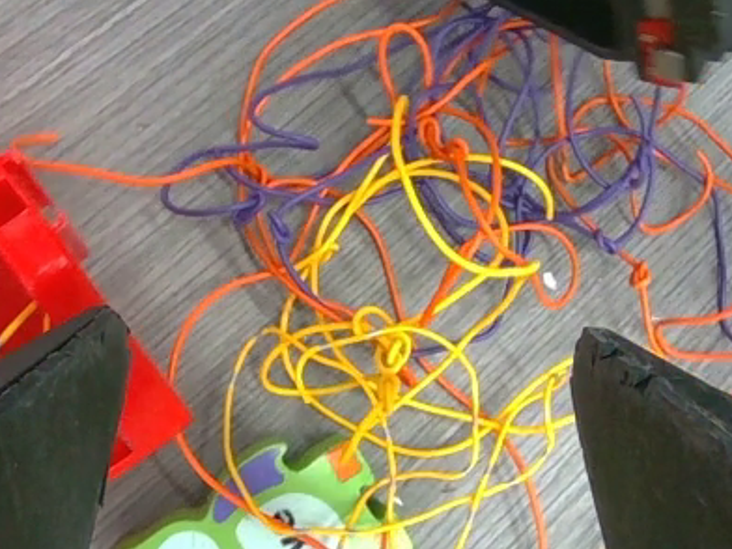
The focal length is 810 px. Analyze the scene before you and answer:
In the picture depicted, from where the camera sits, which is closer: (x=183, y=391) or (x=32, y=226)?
(x=32, y=226)

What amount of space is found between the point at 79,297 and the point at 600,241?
0.163 metres

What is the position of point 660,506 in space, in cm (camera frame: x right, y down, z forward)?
(3.8, 3.0, 10.6)

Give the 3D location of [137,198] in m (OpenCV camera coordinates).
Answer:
(-0.065, -0.021, 0.227)

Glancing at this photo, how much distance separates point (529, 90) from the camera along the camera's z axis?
25.3 centimetres

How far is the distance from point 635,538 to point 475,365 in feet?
0.418

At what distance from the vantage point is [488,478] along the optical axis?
24.0 cm

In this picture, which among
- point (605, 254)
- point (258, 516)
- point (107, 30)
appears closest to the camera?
point (258, 516)

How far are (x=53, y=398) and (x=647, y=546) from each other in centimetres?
8.5

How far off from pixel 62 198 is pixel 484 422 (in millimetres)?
137

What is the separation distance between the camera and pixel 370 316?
23.8cm

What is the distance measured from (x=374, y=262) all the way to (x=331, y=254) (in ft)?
0.045

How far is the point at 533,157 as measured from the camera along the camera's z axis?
9.95 inches

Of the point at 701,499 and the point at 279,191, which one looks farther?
the point at 279,191

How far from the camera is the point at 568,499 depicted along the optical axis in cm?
24.5

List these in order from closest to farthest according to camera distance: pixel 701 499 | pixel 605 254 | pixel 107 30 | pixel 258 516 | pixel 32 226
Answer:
pixel 701 499
pixel 32 226
pixel 258 516
pixel 107 30
pixel 605 254

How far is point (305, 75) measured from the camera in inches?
9.45

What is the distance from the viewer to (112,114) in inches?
8.95

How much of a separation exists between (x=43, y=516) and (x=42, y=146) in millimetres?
138

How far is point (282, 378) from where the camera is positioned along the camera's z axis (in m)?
0.231

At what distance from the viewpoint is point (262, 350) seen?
23.0 cm

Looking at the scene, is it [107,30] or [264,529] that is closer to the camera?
[264,529]

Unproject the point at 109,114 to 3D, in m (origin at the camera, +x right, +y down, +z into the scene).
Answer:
(-0.073, -0.046, 0.227)
